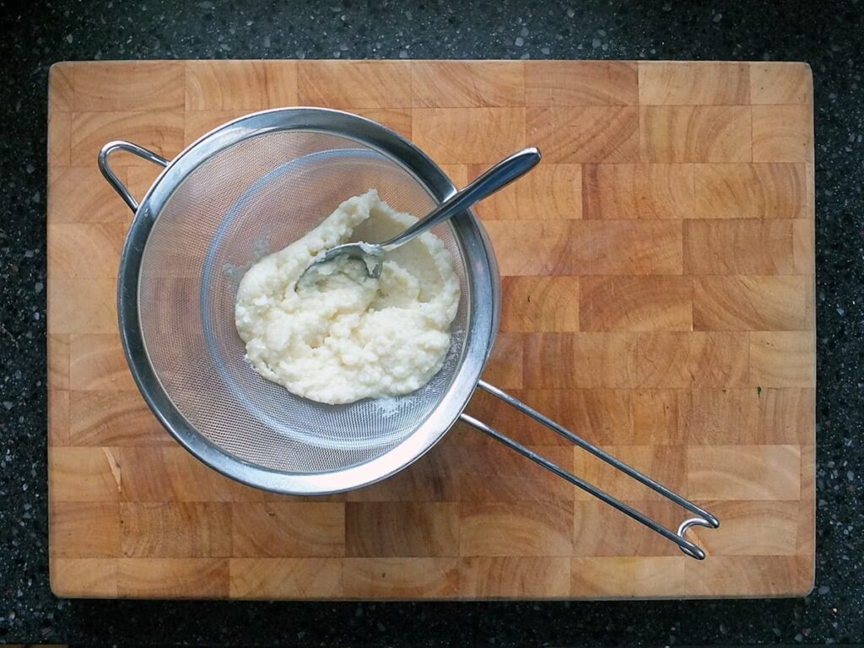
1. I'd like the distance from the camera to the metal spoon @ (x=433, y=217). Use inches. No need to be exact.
25
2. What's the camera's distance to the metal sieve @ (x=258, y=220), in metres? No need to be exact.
0.68
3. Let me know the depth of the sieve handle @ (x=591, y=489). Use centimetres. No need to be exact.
65
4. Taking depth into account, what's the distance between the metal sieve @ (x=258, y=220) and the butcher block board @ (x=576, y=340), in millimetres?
193
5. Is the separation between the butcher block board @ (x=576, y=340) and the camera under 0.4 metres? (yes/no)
No
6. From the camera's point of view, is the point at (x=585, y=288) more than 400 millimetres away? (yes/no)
Yes
